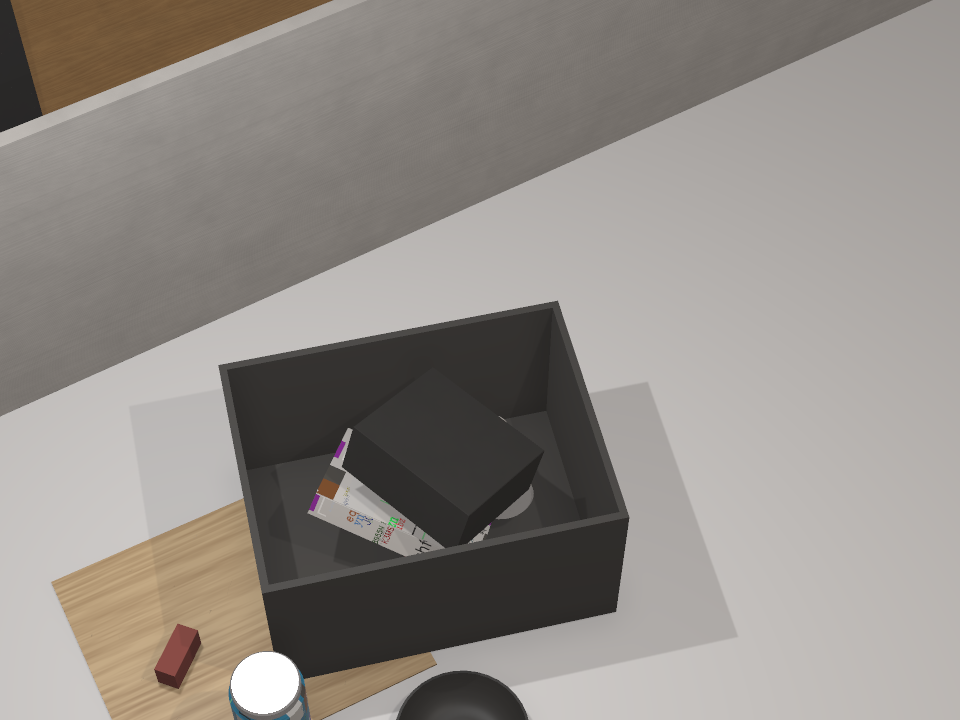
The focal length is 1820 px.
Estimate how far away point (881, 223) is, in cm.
247.9
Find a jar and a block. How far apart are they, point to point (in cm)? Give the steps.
Jar: at (268, 689), depth ≈ 191.6 cm
Block: at (177, 656), depth ≈ 206.2 cm
Gap in the image plane ≈ 12.1 cm
Depth gap = 206.2 - 191.6 = 14.6 cm
Straight-line distance = √(gap in the image plane² + depth gap²) = √(12.1² + 14.6²) = 19.0 cm
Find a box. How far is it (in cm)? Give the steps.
Position in the image: (442, 459)
Opposite edges: (378, 408), (506, 508)
Size in the image = √((506 - 378)² + (508 - 408)²) = 162 px
Real size ≈ 18.5 cm
Distance from the camera = focal length × real size / size in the image = 1820 × 18.5 / 162 = 207.8 cm
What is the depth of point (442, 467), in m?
2.003
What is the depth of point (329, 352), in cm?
208.3
